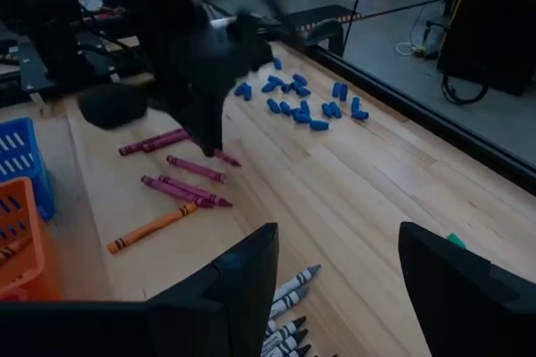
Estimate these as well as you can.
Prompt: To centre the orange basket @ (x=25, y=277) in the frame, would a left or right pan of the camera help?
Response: left

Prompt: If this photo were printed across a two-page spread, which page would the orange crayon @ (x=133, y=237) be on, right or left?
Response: left

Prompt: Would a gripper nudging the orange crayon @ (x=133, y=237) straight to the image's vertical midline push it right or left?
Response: right

